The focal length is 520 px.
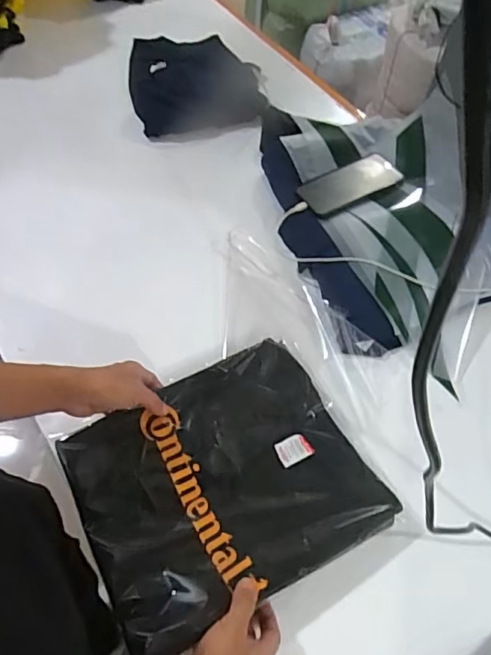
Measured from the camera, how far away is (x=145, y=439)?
2.152 ft

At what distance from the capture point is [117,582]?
57.0 cm

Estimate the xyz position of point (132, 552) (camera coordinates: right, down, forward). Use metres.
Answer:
(-0.127, 0.252, 0.590)

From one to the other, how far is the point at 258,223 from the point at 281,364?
1.004 feet

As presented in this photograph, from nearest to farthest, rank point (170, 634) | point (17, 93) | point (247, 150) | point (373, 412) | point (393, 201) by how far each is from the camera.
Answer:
point (170, 634) < point (373, 412) < point (393, 201) < point (247, 150) < point (17, 93)

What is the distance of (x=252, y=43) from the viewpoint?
1.131m

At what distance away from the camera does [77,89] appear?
42.30 inches

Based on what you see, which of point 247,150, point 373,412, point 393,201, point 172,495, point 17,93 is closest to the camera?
point 172,495

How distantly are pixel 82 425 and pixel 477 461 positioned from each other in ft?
1.689

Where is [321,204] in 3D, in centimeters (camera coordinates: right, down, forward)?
(12.1, -19.7, 83.0)

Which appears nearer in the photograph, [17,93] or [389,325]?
[389,325]

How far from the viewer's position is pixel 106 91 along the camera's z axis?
1.048 m

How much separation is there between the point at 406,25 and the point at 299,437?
1.265 m

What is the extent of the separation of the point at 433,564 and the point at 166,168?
2.501 feet

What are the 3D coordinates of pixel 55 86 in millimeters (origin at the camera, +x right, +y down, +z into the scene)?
(-403, -510, 1088)

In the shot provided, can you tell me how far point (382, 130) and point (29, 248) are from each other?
0.729 meters

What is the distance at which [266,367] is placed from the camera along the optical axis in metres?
0.705

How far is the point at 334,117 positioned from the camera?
1.054 m

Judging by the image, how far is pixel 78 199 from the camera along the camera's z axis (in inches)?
40.34

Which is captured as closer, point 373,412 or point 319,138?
point 373,412

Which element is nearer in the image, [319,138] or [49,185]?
[319,138]

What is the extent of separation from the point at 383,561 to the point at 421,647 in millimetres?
92

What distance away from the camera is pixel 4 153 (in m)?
1.100
